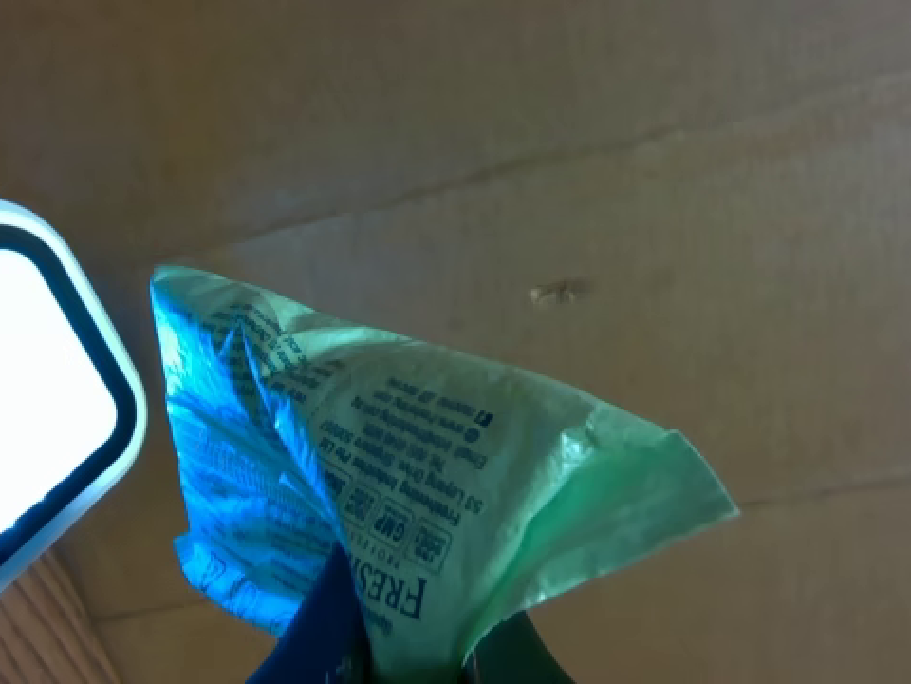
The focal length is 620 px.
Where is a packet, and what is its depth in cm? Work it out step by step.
Pixel: (365, 439)
Opposite edges: (369, 637), (457, 352)
Apparent size = sqrt((457 - 369)**2 + (637 - 352)**2) = 298 px
True size ~ 4.0 cm
Depth = focal length * true size / apparent size = 620 * 4.0 / 298 = 8.3 cm
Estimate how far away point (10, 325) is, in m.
0.154
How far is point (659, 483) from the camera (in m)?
0.084
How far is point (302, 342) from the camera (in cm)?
10.1
